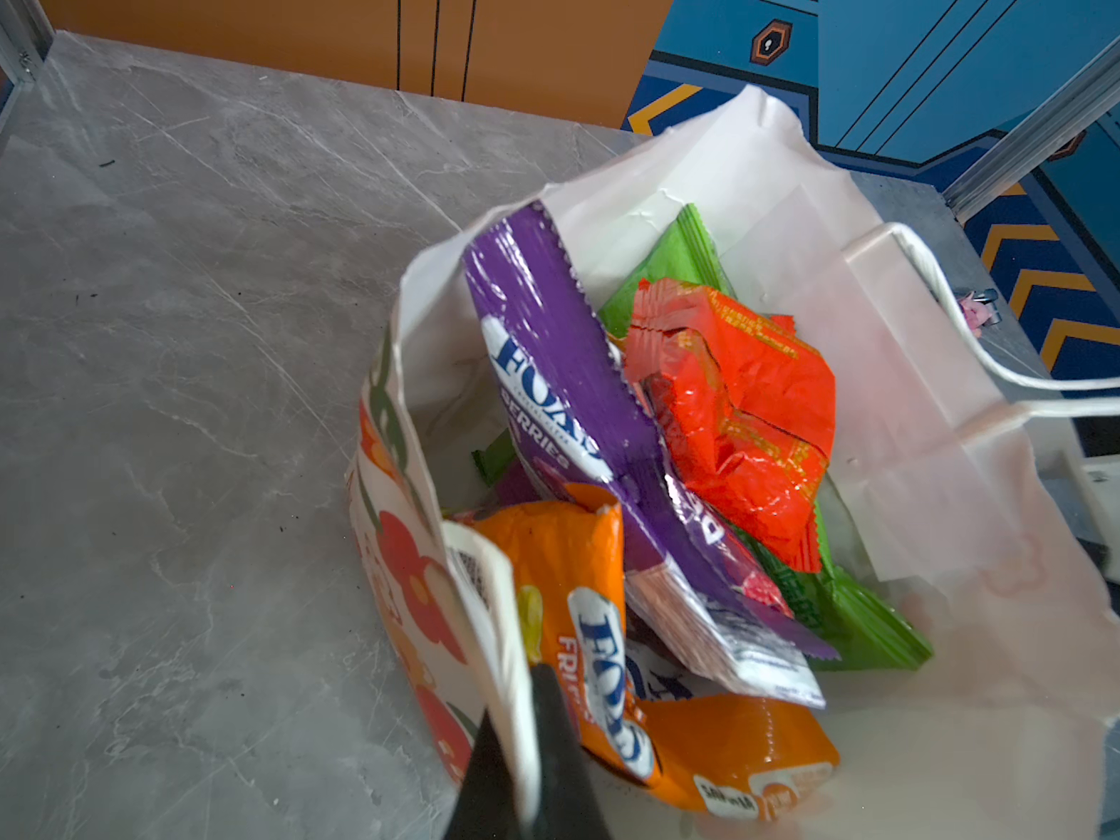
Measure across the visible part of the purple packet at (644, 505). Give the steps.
True span ≈ 12.1 cm
Edge pixels: (471, 243), (770, 696)
Apparent span = sqrt((770 - 471)^2 + (696 - 243)^2) = 543 px
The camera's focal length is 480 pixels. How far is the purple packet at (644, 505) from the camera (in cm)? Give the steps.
Depth = focal length * true span / apparent span = 480 * 12.1 / 543 = 10.7 cm
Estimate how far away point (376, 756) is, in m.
0.28
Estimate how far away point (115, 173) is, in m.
0.40
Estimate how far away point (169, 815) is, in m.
0.25
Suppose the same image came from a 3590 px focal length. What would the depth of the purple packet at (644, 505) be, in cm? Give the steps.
Depth = focal length * true span / apparent span = 3590 * 12.1 / 543 = 80.0 cm
